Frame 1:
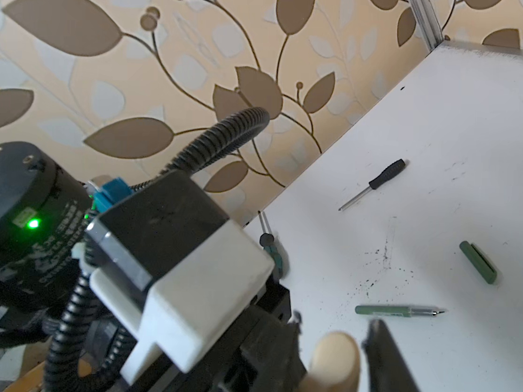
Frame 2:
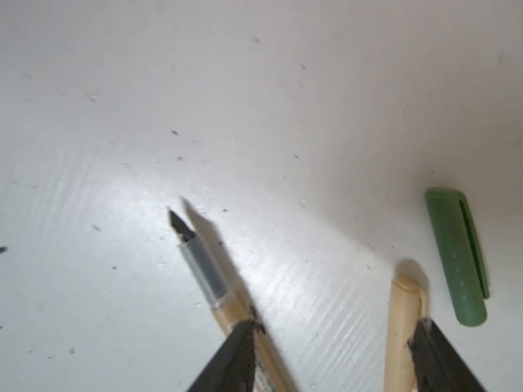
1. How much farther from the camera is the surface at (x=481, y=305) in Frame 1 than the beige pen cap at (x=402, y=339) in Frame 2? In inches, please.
7.5 inches
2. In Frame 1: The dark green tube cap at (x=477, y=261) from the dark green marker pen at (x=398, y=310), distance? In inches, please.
4.5 inches
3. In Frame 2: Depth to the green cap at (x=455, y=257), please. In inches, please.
4.7 inches
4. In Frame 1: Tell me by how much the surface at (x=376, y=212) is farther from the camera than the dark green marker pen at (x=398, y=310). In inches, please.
4.8 inches
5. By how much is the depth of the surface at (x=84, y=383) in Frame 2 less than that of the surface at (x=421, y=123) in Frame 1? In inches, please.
14.7 inches
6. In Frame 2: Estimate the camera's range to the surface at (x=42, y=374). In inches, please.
7.5 inches
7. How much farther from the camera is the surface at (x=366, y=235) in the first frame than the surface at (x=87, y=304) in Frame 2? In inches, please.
13.0 inches
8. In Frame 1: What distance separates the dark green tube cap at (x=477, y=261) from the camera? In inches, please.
13.7 inches
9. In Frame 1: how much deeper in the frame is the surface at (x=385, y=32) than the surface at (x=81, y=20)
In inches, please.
4.1 inches
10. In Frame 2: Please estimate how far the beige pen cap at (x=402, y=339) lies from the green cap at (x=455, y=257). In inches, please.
1.7 inches
